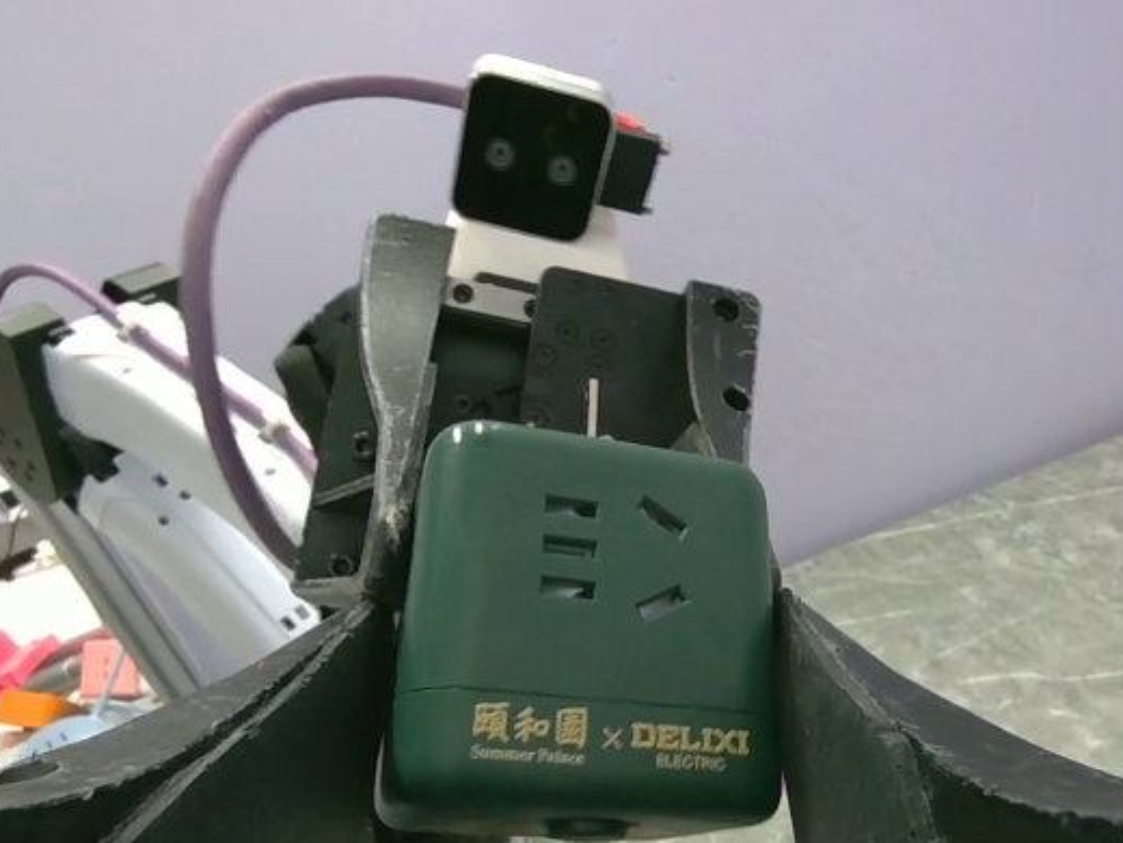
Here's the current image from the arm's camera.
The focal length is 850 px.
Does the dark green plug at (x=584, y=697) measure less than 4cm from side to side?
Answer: no
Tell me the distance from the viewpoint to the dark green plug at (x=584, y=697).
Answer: 11.5cm
